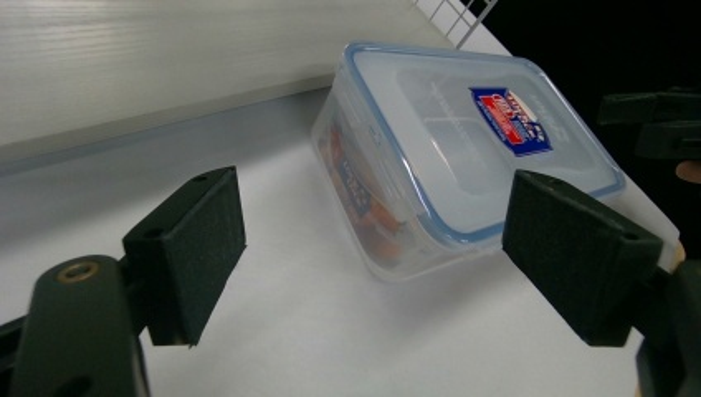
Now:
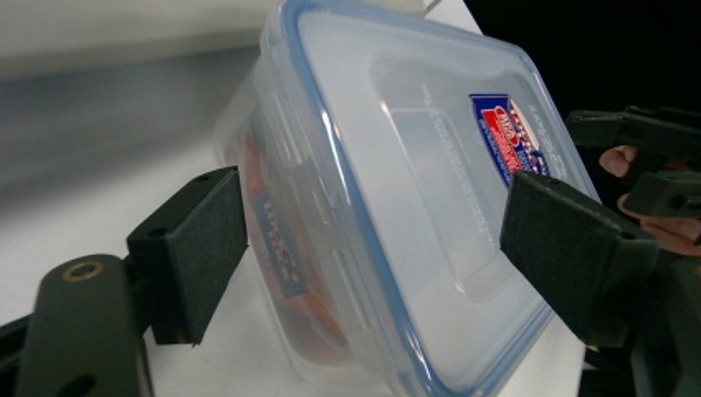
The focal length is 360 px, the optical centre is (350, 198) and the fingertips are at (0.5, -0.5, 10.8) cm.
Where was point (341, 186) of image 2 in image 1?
[381, 130]
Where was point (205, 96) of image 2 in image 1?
[305, 115]
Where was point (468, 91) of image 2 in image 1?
[468, 85]
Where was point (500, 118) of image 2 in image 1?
[496, 101]
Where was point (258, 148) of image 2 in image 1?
[337, 131]
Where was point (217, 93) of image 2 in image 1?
[312, 112]
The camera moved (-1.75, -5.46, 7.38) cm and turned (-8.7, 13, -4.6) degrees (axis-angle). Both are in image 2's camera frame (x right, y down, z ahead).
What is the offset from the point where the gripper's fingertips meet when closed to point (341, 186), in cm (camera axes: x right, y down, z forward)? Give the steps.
Same point in image 1: (381, 130)
Lens distortion: small
Corrected for the turn = (381, 130) rotated by (8.7, -13, 4.6) degrees = (306, 70)
Parallax in y = 70 - 186 = -116 px
Pixels from centre = 70 - 198 = -128 px
Depth = (focal length * move down - pixels from centre * move ahead) / parallax = (360 * (-5.46) - (-128) * 7.38) / (-116) = (-1965.6 - (-944.64)) / (-116) = -1020.96 / (-116) = 8.8 cm
Right of the camera = (x - centre x) * depth / focal length = (341 - 350) * 8.8 / 360 = -0.2 cm
Down from the camera = (y - centre y) * depth / focal length = (186 - 198) * 8.8 / 360 = -0.3 cm
Offset = (right, down, depth) - fingertips = (-0.2, -0.3, 8.8) - (0.5, -0.5, 10.8) = (-0.7, 0.2, -2.0) cm
Between the fingers? yes
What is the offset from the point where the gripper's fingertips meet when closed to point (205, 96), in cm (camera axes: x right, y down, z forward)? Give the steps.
Same point in image 1: (305, 115)
Lens distortion: small
Corrected for the turn = (305, 115) rotated by (8.7, -13, 4.6) degrees = (223, 41)
Parallax in y = 41 - 96 = -55 px
Pixels from centre = 41 - 198 = -157 px
Depth = (focal length * move down - pixels from centre * move ahead) / parallax = (360 * (-5.46) - (-157) * 7.38) / (-55) = (-1965.6 - (-1158.66)) / (-55) = -806.94 / (-55) = 14.7 cm
Right of the camera = (x - centre x) * depth / focal length = (205 - 350) * 14.7 / 360 = -5.9 cm
Down from the camera = (y - centre y) * depth / focal length = (96 - 198) * 14.7 / 360 = -4.2 cm
Offset = (right, down, depth) - fingertips = (-5.9, -4.2, 14.7) - (0.5, -0.5, 10.8) = (-6.4, -3.7, 3.9) cm
Between the fingers? no
